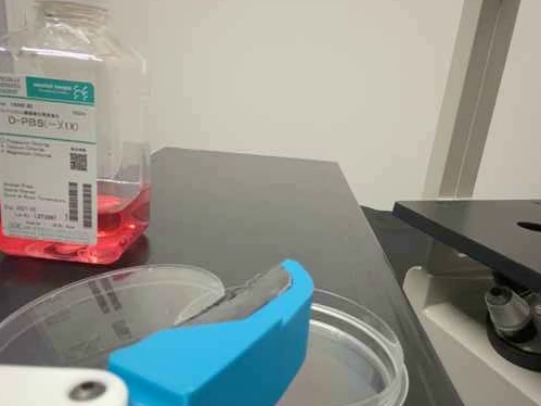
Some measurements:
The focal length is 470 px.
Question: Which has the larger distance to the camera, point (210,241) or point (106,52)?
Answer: point (210,241)

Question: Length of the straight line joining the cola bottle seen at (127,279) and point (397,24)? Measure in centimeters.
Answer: not in the image

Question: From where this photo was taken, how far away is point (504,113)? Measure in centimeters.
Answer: 107 cm

